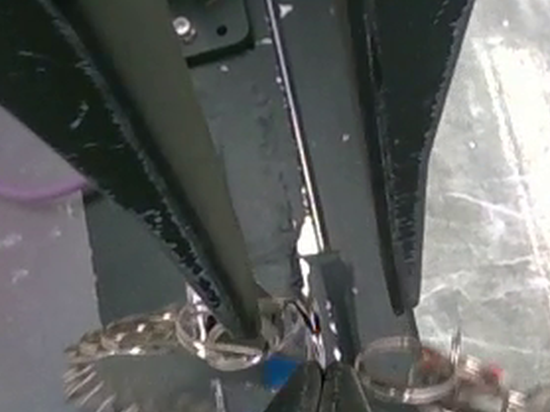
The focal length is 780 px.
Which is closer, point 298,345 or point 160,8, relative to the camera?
point 160,8

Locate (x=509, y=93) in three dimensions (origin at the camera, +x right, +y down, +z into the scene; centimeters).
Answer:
(12.0, -5.7, 39.5)

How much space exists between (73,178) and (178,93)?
0.312 metres

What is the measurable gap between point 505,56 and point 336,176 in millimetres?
108

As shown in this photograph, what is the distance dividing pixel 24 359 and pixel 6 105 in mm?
333

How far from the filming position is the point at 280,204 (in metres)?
0.405

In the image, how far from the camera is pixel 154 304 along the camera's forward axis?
39.9cm

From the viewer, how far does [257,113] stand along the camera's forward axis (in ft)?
1.394

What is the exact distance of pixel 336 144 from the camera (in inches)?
16.17

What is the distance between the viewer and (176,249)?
12.7cm

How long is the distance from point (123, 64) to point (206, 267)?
4.0 cm

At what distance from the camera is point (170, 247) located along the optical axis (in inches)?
5.00

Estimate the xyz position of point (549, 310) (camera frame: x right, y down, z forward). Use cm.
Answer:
(13.0, 4.9, 35.4)

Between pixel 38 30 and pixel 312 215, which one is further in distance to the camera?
pixel 312 215

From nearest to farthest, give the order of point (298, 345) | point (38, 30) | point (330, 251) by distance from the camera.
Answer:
point (38, 30) < point (298, 345) < point (330, 251)

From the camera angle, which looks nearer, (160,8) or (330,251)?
(160,8)

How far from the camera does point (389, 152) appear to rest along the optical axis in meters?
0.114

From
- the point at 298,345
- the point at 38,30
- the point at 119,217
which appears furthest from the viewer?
the point at 119,217

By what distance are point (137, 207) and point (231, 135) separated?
1.009ft

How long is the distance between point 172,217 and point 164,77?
0.023 metres

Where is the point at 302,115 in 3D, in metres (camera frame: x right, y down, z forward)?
(0.015, -0.048, 0.420)

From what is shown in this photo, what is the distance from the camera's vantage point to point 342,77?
1.387ft

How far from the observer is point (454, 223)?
0.379 metres
